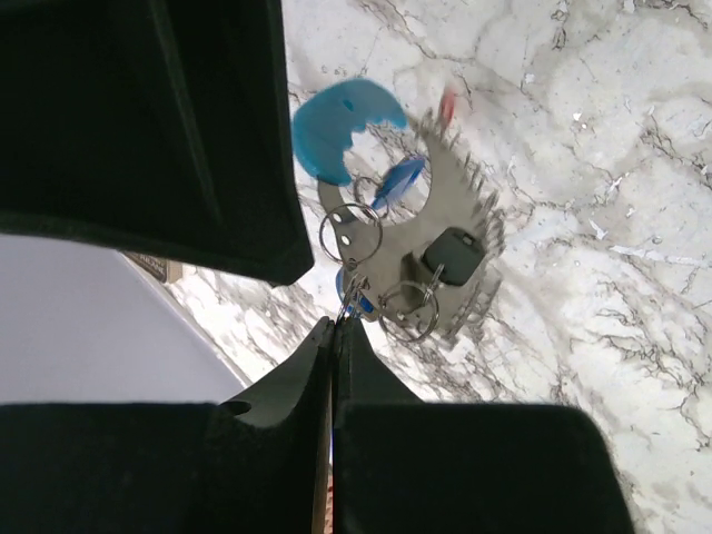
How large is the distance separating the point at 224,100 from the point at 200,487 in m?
0.08

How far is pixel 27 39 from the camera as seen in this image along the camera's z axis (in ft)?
0.22

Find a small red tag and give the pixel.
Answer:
(448, 106)

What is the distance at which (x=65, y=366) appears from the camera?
55.9cm

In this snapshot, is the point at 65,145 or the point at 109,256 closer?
the point at 65,145

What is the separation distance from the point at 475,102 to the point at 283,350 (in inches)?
16.08

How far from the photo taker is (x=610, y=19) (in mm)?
276

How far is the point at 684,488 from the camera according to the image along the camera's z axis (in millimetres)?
430

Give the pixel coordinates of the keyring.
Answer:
(454, 257)

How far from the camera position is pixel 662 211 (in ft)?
1.04

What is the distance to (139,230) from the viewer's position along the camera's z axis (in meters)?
0.09

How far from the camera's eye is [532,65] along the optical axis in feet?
1.00

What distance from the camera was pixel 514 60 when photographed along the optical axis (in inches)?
12.20

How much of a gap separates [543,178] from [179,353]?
1.851 ft

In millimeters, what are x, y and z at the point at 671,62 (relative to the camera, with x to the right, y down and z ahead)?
(197, -133, 273)

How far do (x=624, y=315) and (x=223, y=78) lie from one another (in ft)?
1.26

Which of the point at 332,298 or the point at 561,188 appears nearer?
the point at 561,188

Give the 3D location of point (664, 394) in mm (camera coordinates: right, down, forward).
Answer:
(274, 109, 389)

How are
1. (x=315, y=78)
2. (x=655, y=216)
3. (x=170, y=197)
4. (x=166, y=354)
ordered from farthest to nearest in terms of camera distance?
(x=166, y=354) > (x=315, y=78) > (x=655, y=216) > (x=170, y=197)
